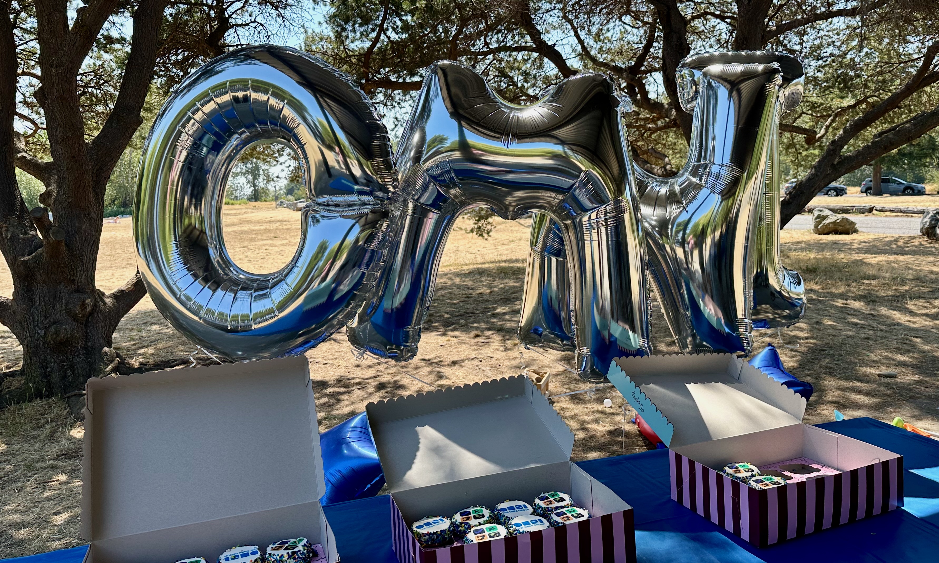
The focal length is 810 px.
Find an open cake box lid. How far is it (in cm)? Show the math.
Pixel: (198, 446)
Edge pixels: (82, 472), (316, 423)
Span in the image = √((316 − 82)² + (472 − 423)²) = 239 px
Actual span ≈ 36.3 cm
Distance = focal length × actual span / span in the image = 810 × 36.3 / 239 = 123.0 cm
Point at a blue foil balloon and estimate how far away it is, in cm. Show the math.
Pixel: (350, 462)
Edge pixels: (349, 419), (350, 499)
Span in the image = √((350 − 349)² + (499 − 419)²) = 80 px
Actual span ≈ 17.1 cm
Distance = focal length × actual span / span in the image = 810 × 17.1 / 80 = 173.1 cm
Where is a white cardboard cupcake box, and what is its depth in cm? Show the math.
Pixel: (757, 435)
Edge pixels: (610, 371), (886, 511)
Span in the image = √((886 − 610)² + (511 − 371)²) = 309 px
Actual span ≈ 51.9 cm
Distance = focal length × actual span / span in the image = 810 × 51.9 / 309 = 136.0 cm
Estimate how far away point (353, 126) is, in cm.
119.7
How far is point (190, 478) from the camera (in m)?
1.190
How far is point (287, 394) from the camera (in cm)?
129.4
